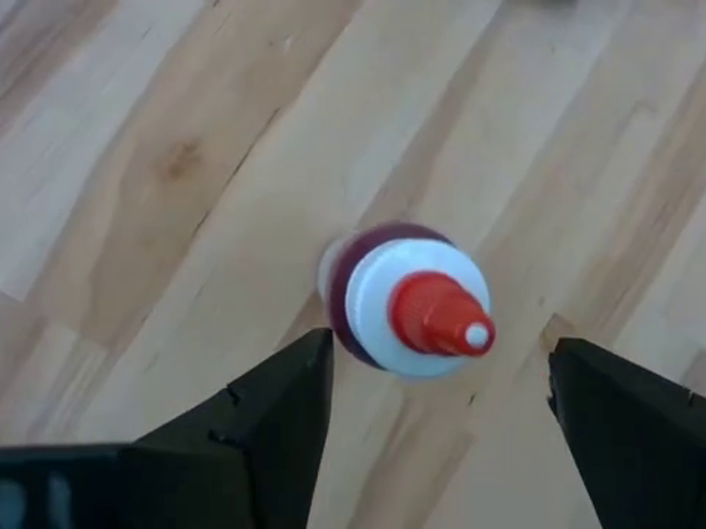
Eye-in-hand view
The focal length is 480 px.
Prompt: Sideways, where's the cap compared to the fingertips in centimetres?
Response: 0.4 left

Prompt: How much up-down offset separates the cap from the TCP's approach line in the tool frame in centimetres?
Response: 2.1 up

